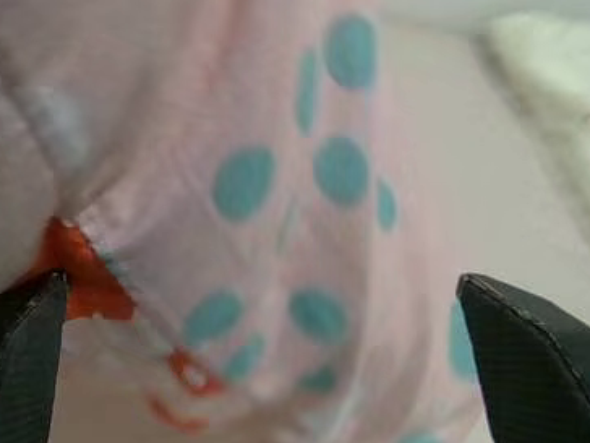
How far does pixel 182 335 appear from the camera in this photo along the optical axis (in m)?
0.12

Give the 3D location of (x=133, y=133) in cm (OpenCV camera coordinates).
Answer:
(-2.4, -1.3, 9.2)

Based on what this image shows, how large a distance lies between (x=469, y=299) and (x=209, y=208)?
0.153 feet

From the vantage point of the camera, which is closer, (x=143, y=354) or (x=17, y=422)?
(x=17, y=422)

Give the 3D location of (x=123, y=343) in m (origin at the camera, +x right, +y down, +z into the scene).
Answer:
(-0.031, 0.022, 0.115)

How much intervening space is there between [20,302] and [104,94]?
1.18 inches

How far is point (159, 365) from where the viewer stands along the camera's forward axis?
127mm

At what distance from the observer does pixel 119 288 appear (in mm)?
98

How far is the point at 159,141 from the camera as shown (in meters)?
0.10

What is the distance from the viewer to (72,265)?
0.09 m

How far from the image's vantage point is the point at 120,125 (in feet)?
0.29

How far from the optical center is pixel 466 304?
11.7 centimetres

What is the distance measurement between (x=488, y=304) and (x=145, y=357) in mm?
62

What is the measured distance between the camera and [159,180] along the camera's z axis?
100 millimetres

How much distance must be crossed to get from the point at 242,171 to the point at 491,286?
4.6cm

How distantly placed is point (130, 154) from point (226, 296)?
1.48 inches

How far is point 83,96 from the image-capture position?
8.1 cm

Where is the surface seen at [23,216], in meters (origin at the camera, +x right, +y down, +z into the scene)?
(-0.036, -0.001, 0.083)

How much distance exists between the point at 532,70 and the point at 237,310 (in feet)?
2.75

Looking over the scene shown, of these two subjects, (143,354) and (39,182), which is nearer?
(39,182)
